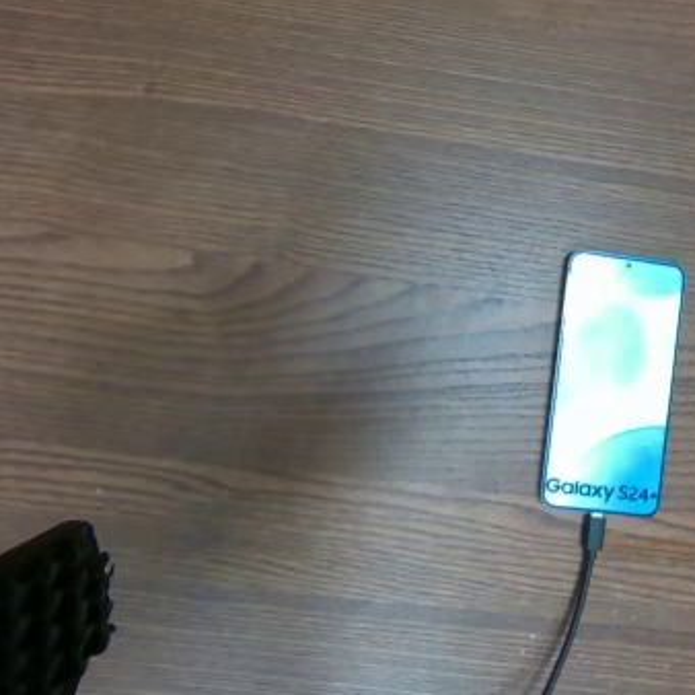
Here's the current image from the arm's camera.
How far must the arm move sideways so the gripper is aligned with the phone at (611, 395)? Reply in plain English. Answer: To be in line with the phone at (611, 395), the fingertips should slide 11.3 cm to the right.
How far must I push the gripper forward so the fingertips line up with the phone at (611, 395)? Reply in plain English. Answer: Only counting the approach direction, the phone at (611, 395) is forward of the fingertip plane by 27.9 cm.
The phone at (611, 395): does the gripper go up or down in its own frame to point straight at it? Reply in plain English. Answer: In the gripper's own frame, the vertical direction toward the phone at (611, 395) is down.
